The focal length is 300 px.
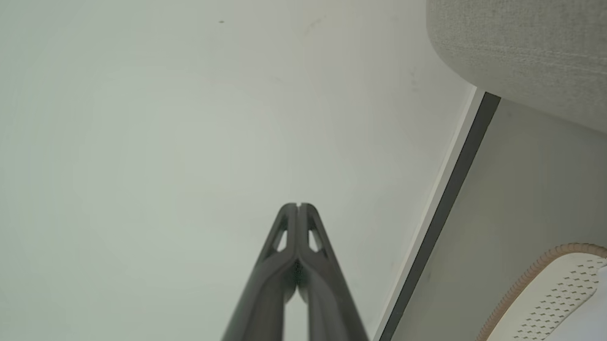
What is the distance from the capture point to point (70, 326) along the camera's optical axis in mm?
826

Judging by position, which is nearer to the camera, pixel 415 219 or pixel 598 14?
pixel 598 14

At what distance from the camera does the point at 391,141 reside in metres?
0.682

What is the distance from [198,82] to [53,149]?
34.4 cm

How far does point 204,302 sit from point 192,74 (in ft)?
2.019

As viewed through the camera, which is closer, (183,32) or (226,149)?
(183,32)

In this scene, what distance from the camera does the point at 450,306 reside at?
721mm

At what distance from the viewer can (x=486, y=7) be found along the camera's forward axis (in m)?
0.248

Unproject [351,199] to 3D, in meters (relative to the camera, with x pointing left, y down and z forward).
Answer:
(-0.115, 0.072, 0.736)

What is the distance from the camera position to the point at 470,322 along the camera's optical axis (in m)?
0.646

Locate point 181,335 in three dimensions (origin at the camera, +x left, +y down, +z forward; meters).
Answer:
(0.376, 0.509, 0.883)

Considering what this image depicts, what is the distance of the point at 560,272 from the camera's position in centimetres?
36.4

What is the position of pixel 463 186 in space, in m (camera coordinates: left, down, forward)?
(-0.393, 0.039, 0.740)

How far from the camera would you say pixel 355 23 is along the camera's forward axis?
57.6 centimetres

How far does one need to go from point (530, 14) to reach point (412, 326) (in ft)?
2.920

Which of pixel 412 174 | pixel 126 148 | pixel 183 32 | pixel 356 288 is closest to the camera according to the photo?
pixel 183 32

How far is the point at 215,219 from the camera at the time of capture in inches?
28.52

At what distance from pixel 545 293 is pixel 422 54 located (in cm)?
46.5

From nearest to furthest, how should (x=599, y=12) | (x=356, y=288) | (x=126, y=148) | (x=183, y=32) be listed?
(x=599, y=12) → (x=183, y=32) → (x=126, y=148) → (x=356, y=288)

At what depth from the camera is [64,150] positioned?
62.1 cm

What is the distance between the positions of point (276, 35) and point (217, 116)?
193 millimetres

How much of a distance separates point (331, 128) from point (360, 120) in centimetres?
6.4

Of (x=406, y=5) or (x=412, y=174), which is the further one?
(x=412, y=174)
